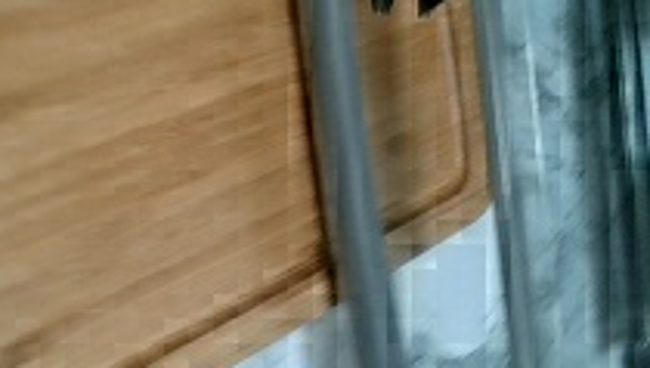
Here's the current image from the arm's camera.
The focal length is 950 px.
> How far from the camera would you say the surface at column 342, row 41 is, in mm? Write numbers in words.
Three hundred thirteen millimetres
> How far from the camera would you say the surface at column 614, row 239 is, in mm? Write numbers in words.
Four hundred seventy-eight millimetres
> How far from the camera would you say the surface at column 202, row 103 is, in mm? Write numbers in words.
Two hundred ninety-eight millimetres
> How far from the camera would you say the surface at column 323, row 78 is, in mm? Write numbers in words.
Three hundred fifteen millimetres
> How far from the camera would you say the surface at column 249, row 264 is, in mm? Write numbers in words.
Three hundred ten millimetres
